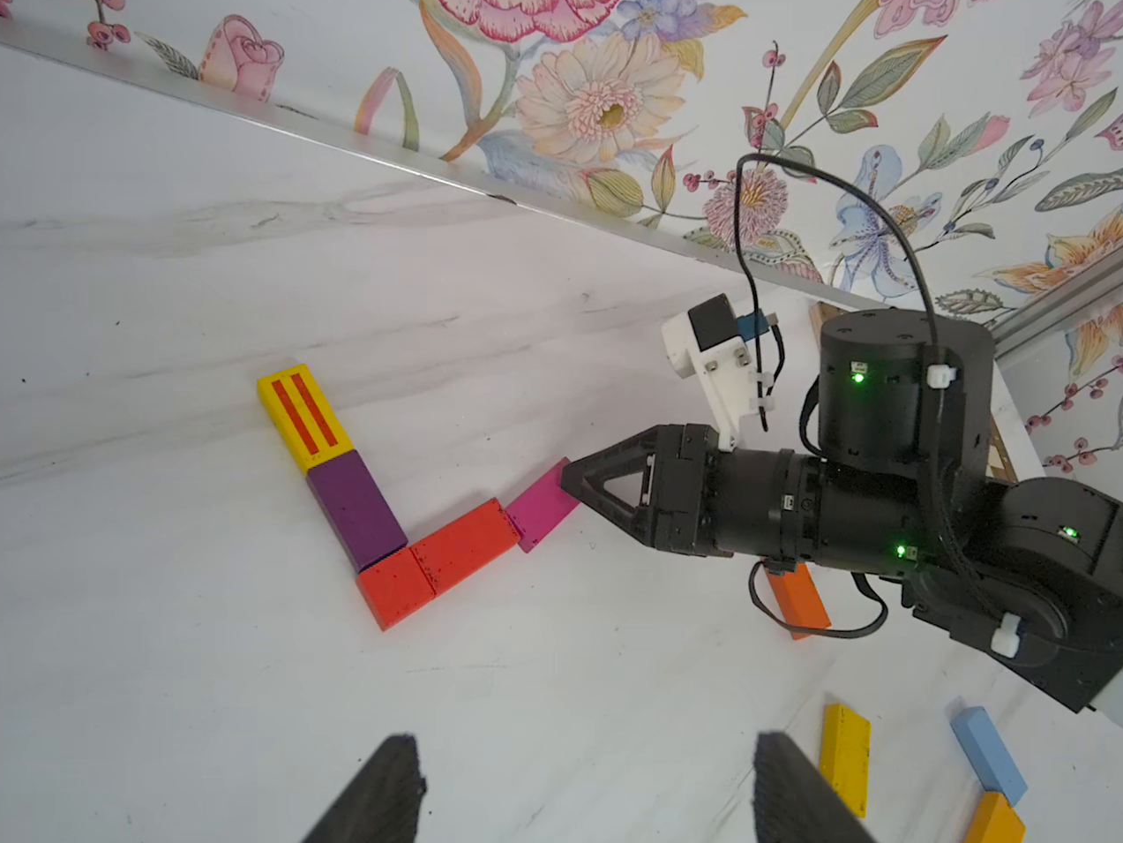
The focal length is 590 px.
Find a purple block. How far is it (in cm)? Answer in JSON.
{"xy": [340, 482], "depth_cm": 32.8}
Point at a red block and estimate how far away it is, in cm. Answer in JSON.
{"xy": [475, 538], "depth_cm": 35.1}
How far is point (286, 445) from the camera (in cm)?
33.7
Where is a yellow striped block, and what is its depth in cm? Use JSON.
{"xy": [293, 397], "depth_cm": 33.7}
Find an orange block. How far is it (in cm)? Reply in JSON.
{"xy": [793, 589], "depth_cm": 43.6}
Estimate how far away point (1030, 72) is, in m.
0.52
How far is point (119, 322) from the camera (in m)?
0.33
